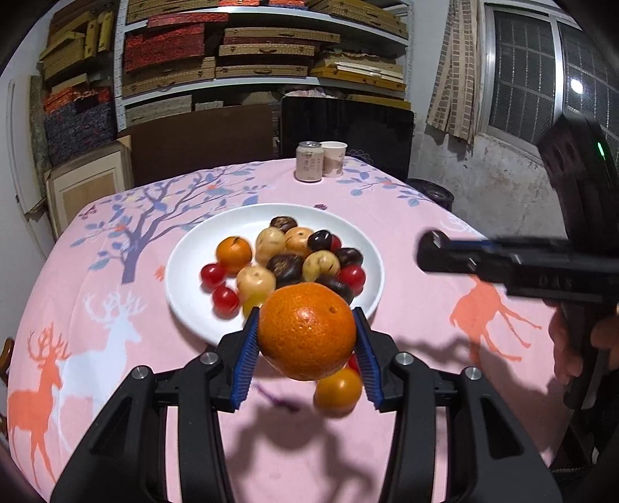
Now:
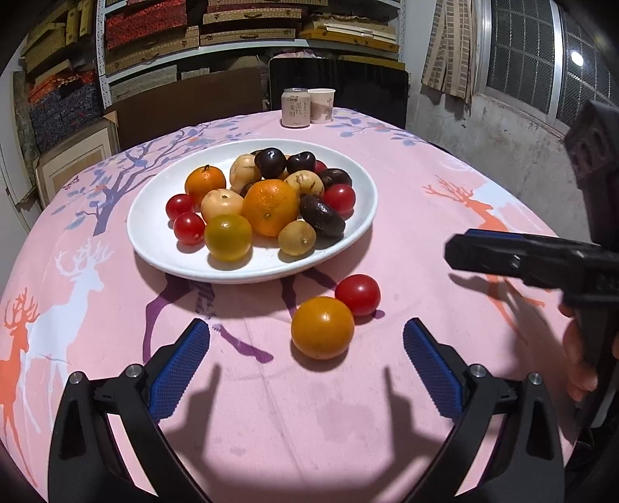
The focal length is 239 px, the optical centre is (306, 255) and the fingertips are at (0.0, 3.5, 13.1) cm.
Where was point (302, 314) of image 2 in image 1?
[326, 383]
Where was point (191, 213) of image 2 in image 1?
[225, 284]
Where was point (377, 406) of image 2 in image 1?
[376, 443]
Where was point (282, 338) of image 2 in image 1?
[307, 395]
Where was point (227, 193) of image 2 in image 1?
[258, 269]
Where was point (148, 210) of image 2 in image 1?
[180, 271]
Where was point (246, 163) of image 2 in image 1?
[271, 237]
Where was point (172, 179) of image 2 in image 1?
[200, 241]
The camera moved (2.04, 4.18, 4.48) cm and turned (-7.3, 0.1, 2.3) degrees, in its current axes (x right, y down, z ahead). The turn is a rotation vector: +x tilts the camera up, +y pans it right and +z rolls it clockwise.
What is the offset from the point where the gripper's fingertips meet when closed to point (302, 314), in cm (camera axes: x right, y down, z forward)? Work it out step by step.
In image 1: (326, 383)
Lens distortion: too large to triangulate
Depth by eye: about 12.7 cm
Right of the camera = (x - centre x) * depth / focal length = (302 - 306) * 12.7 / 239 = -0.2 cm
Down from the camera = (y - centre y) * depth / focal length = (314 - 255) * 12.7 / 239 = 3.1 cm
Offset = (right, down, depth) - fingertips = (-0.2, 3.1, 12.7) - (0.0, 3.5, 13.1) = (-0.2, -0.4, -0.4) cm
Between the fingers? yes
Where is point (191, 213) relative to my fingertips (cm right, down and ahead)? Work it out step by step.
In image 1: (225, 284)
Lens distortion: too large to triangulate
Depth by eye: about 18.5 cm
Right of the camera: about -9.8 cm
Down from the camera: about -3.5 cm
Offset = (right, down, depth) - fingertips = (-9.8, -3.5, 18.5) - (0.0, 3.5, 13.1) = (-9.8, -7.0, 5.4) cm
Between the fingers? no
